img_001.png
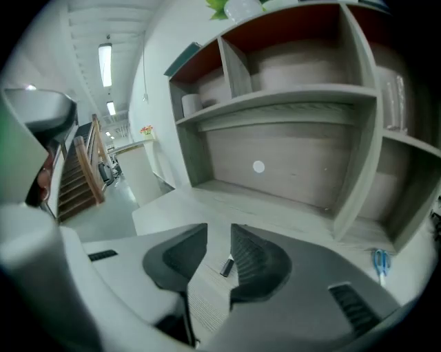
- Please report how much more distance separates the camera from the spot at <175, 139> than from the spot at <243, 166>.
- 13.8 inches
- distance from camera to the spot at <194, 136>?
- 19.7 inches
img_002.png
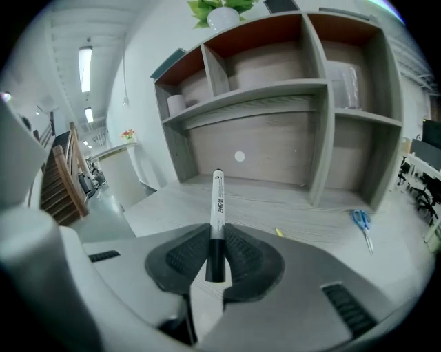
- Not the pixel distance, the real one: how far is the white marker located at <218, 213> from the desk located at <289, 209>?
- 10.4 inches
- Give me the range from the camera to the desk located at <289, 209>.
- 10.4 inches
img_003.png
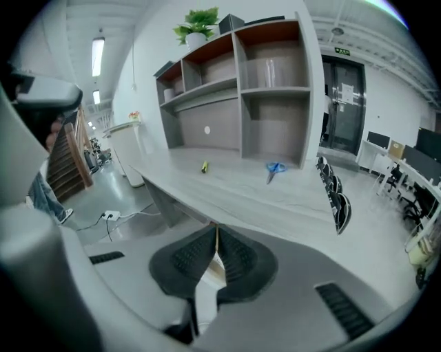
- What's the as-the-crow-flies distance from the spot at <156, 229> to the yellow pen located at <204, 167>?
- 38.3 inches
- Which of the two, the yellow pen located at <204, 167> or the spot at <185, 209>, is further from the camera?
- the spot at <185, 209>
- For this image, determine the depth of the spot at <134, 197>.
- 36.3 inches
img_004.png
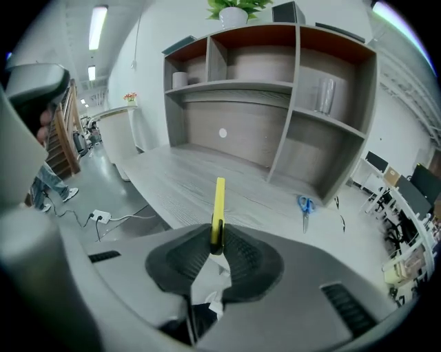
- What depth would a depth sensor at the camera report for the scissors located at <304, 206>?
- 10.7 inches
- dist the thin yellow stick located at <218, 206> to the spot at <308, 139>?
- 17.5 inches
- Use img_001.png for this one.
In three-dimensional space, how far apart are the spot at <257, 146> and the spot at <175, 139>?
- 27.0 inches
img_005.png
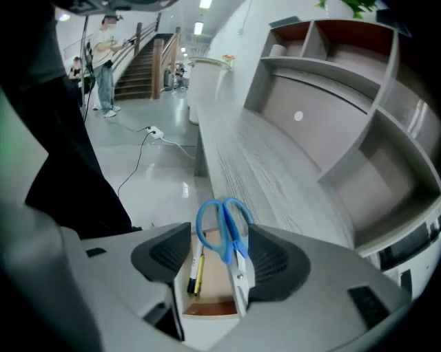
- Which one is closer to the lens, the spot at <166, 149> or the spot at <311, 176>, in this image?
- the spot at <311, 176>
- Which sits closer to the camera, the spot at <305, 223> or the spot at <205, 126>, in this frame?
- the spot at <305, 223>
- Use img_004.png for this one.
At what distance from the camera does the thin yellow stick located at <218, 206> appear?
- 5.0 inches
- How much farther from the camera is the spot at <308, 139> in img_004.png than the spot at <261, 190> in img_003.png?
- 2.9 inches
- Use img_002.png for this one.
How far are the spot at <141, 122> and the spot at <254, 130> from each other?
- 43.0 inches
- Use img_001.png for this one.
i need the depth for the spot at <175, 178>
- 44.7 inches
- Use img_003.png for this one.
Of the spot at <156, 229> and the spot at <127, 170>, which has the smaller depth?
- the spot at <156, 229>
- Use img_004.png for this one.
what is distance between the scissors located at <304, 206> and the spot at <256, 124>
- 14.9 inches
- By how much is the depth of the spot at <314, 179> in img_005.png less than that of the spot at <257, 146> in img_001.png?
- 4.5 inches
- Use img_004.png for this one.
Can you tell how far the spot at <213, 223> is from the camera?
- 4.5 inches
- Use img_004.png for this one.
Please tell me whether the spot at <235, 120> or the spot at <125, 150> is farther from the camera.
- the spot at <125, 150>
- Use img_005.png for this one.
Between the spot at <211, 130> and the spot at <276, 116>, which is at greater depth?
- the spot at <276, 116>
